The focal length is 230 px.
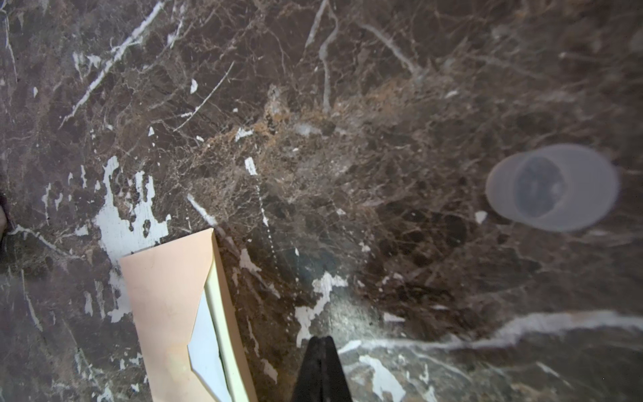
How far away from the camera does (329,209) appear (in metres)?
0.121

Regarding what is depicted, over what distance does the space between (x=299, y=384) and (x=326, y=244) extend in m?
0.065

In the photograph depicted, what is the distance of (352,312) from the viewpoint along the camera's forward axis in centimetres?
12.0

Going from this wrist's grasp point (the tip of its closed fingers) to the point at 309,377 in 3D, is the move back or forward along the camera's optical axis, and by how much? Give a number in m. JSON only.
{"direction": "back", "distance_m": 0.027}

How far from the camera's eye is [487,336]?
97 millimetres

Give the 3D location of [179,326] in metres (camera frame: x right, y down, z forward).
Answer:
(-0.105, 0.087, 0.168)

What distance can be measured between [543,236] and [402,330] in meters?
0.070

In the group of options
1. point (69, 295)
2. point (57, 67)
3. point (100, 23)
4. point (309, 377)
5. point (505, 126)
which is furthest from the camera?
point (69, 295)

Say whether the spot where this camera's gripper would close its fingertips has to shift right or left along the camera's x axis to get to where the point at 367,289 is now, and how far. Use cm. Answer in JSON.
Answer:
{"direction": "right", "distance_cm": 2.6}

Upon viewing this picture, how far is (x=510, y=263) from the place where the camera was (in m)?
0.093

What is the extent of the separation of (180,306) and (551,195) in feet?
0.716

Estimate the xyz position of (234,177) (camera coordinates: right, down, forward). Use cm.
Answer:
(-5.4, -1.4, 14.3)

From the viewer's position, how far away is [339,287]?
122mm

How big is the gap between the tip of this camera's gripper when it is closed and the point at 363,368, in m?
0.048

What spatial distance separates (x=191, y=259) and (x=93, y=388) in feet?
0.690

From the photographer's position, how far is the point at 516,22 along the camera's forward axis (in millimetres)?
87

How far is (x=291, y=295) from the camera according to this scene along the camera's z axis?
5.24 inches

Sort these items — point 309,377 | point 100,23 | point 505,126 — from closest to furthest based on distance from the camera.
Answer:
point 309,377
point 505,126
point 100,23

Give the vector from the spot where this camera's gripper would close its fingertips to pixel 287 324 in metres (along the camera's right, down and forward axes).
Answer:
(-0.018, 0.018, 0.041)

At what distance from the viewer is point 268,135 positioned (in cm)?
13.2

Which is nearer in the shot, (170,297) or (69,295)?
(170,297)

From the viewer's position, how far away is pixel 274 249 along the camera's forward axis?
136 millimetres

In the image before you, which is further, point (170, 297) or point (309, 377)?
point (170, 297)

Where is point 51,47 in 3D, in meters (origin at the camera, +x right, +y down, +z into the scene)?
(-0.256, -0.138, 0.216)

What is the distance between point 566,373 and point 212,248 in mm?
182

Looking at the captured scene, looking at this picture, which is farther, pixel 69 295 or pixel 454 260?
pixel 69 295

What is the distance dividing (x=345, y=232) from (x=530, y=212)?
0.251ft
